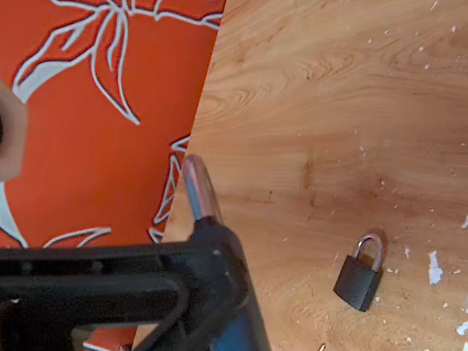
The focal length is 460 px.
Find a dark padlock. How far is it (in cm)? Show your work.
Location: (360, 278)
Opposite edges: (349, 304), (377, 232)
Size in the image = sqrt((377 - 349)**2 + (304 - 232)**2) = 77 px
Real size ~ 5.3 cm
Distance from the camera = focal length * real size / size in the image = 460 * 5.3 / 77 = 31.7 cm
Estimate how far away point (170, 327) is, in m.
0.101
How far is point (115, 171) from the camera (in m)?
0.717
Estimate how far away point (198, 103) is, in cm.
77.4
